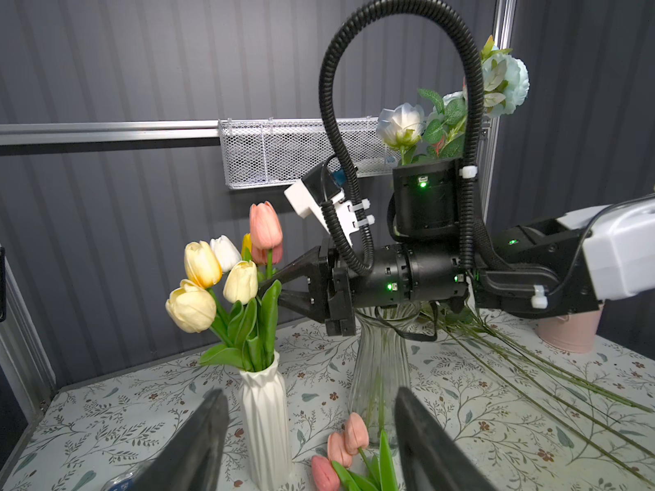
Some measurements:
* **the taller pink tulip seen at (266,226) est. width (centimeters):** 3.2
* **the taller pink tulip seen at (266,226) length estimate (centimeters):** 5.0
* **viewer distance to the white ribbed vase seen at (266,416) (centimeters):** 33.8
